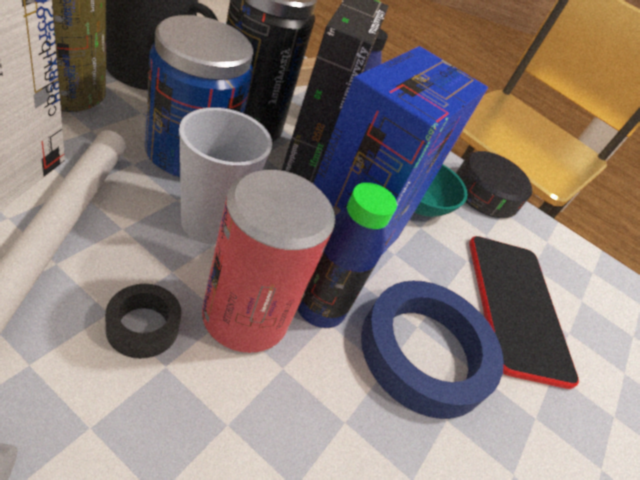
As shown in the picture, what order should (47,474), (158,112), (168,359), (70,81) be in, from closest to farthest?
(47,474)
(168,359)
(158,112)
(70,81)

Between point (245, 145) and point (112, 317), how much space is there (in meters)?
0.166

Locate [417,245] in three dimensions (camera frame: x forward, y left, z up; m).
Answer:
(0.495, -0.097, -0.005)

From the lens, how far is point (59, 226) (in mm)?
359

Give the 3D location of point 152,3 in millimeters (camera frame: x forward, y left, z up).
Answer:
(471, 158, 224)

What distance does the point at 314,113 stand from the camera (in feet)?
1.384

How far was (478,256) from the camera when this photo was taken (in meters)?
0.498

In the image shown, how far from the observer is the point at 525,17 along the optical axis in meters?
3.756

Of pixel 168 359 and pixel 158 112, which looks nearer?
pixel 168 359

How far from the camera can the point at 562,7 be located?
1508 millimetres

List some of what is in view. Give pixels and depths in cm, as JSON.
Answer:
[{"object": "cup", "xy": [213, 174], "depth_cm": 35.3}, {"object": "bottle", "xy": [348, 256], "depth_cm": 33.4}]

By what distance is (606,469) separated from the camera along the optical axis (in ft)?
1.252

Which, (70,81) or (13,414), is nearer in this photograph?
(13,414)

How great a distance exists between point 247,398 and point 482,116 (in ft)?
4.650

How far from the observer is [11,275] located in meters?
0.318

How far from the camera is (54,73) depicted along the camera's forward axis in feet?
1.212

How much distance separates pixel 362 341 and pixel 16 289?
24.4 cm

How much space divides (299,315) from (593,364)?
27.7cm
